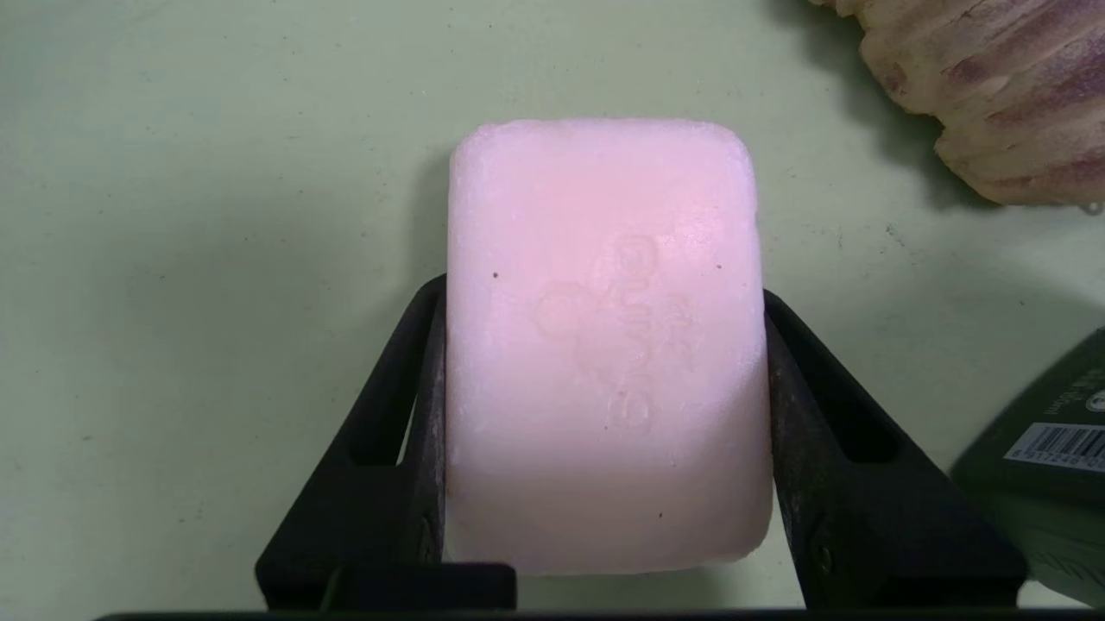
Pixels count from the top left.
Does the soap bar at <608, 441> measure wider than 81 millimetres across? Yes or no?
No

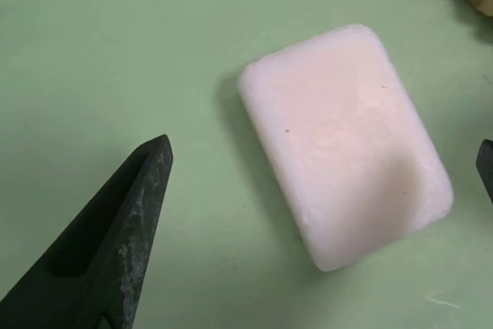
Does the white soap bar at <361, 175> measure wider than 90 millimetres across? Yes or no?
No

